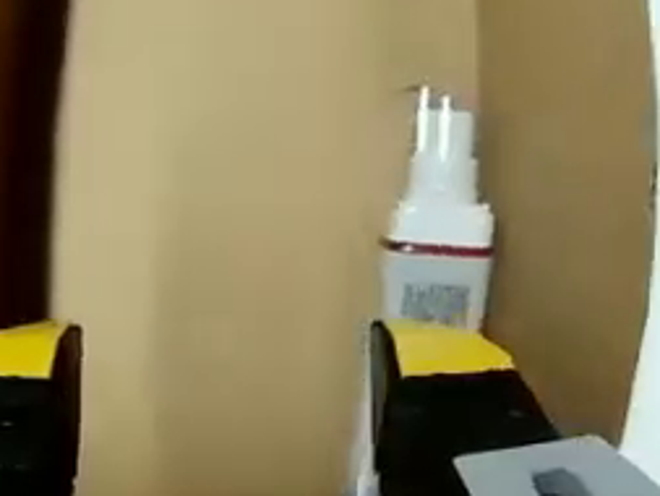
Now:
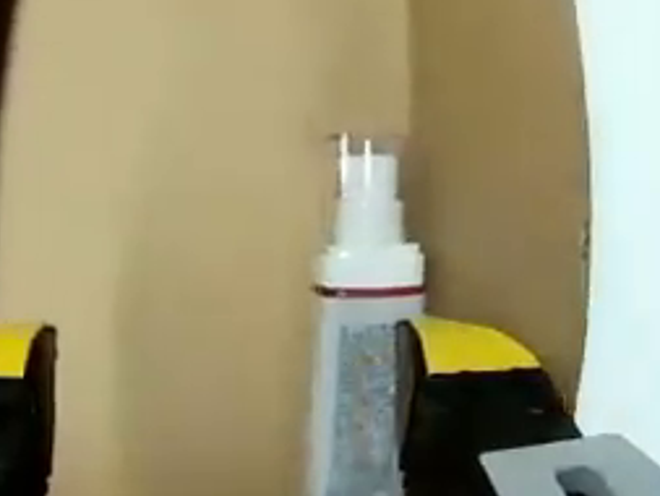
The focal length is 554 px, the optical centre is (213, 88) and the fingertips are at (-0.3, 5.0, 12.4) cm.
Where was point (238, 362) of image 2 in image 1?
[292, 332]
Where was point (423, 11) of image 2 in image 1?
out of view
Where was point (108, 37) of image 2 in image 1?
[168, 4]
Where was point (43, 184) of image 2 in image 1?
[105, 156]
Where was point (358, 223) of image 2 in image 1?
[433, 180]
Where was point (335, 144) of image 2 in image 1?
[413, 97]
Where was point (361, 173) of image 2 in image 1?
[437, 128]
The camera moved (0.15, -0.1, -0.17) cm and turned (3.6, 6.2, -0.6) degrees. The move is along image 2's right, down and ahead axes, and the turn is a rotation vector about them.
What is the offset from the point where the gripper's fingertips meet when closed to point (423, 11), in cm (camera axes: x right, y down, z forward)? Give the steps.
Same point in image 1: out of view, so can't triangulate
Estimated depth: about 15.2 cm
Right of the camera: about 6.1 cm
Down from the camera: about -2.2 cm
From the fingertips = (right, down, depth) - fingertips = (6.1, -2.2, 15.2) - (-0.3, 5.0, 12.4) = (6.4, -7.2, 2.8) cm
Between the fingers? no
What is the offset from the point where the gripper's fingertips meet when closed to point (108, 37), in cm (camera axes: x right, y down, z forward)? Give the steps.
Same point in image 1: (168, 4)
Lens distortion: small
Corrected for the turn = (168, 4) rotated by (-3.6, -6.2, 0.6) degrees = (108, 38)
Disparity in y = 38 - 37 = 1 px, too small to triangulate
Estimated depth: about 17.1 cm
Right of the camera = (x - centre x) * depth / focal length = (108 - 213) * 17.1 / 554 = -3.2 cm
Down from the camera = (y - centre y) * depth / focal length = (37 - 88) * 17.1 / 554 = -1.6 cm
From the fingertips = (right, down, depth) - fingertips = (-3.2, -1.6, 17.1) - (-0.3, 5.0, 12.4) = (-2.9, -6.6, 4.7) cm
Between the fingers? no
